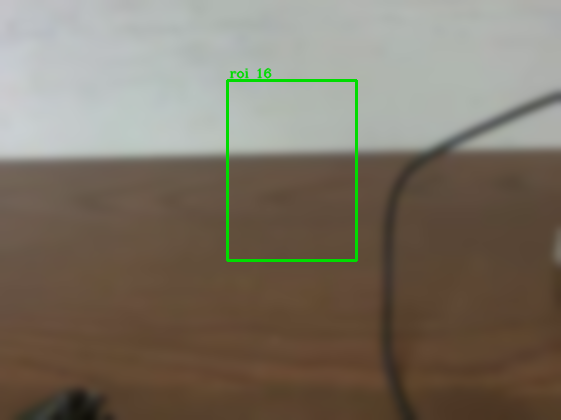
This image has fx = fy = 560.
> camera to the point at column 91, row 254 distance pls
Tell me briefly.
It's 495 millimeters away.
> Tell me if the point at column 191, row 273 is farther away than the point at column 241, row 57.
no
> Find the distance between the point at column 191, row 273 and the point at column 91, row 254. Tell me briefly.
I get 103 millimeters.
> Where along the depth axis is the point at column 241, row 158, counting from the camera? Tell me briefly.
Approximately 635 millimeters.
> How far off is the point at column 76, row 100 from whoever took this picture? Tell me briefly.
It's roughly 642 millimeters from the lens.
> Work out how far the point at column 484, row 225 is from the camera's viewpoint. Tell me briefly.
The depth is 441 millimeters.
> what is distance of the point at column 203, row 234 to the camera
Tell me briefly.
Depth: 497 millimeters.
